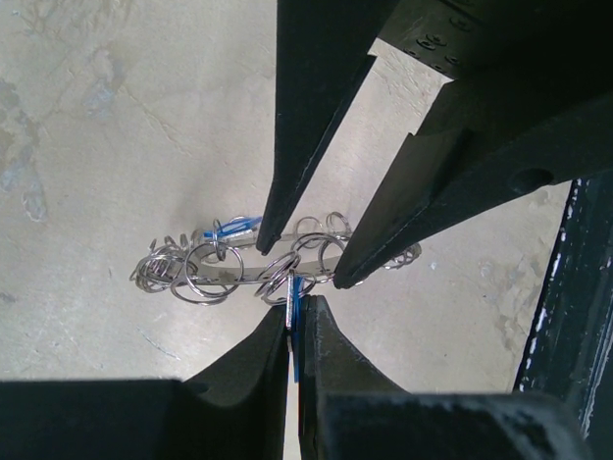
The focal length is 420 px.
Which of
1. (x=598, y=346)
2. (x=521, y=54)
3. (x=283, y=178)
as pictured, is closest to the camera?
(x=521, y=54)

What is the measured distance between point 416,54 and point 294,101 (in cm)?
5.9

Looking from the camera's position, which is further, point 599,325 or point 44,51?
point 599,325

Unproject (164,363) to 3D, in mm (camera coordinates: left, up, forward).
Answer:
(96, -91, 289)

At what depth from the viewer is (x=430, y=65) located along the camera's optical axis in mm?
129

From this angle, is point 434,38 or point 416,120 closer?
point 434,38

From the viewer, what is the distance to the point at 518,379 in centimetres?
32.8

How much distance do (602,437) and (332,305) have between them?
0.255 meters

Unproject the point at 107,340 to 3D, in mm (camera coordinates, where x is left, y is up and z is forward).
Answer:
(132, -74, 283)

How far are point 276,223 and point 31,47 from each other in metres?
0.253

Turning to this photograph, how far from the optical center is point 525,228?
329 mm

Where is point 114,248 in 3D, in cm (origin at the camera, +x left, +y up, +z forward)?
(12.7, -1.2, 28.4)

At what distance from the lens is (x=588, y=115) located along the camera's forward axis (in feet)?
0.214

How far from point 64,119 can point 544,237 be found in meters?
0.363

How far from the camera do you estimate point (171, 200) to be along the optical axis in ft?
0.949

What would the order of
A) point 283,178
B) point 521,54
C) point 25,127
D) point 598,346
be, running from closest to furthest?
point 521,54
point 283,178
point 25,127
point 598,346

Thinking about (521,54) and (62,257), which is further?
(62,257)

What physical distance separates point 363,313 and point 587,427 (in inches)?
8.39

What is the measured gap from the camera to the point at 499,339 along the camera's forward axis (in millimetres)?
325

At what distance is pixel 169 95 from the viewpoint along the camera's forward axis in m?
0.289

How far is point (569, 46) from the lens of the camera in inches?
2.85

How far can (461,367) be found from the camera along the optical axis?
1.052 ft

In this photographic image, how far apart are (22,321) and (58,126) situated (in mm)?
128
